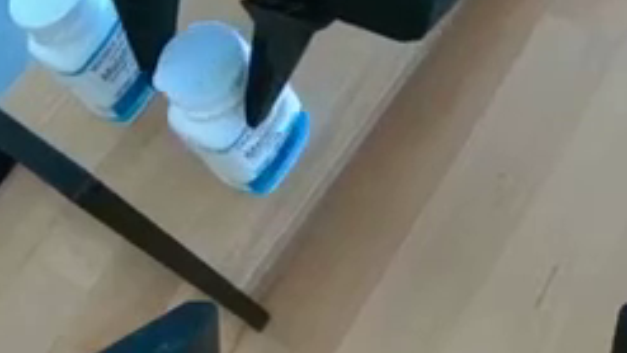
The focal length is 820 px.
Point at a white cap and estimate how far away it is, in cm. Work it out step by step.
Pixel: (204, 54)
Edges: (194, 113), (207, 20)
Apparent span = sqrt((207 - 194)**2 + (113 - 20)**2) = 94 px
Real span ~ 4.2 cm
Distance from the camera = focal length * real span / apparent span = 820 * 4.2 / 94 = 36.6 cm
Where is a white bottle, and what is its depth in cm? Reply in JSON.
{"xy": [247, 153], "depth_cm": 37.6}
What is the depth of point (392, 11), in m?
0.281
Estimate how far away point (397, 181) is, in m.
0.439
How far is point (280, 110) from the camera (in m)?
0.384
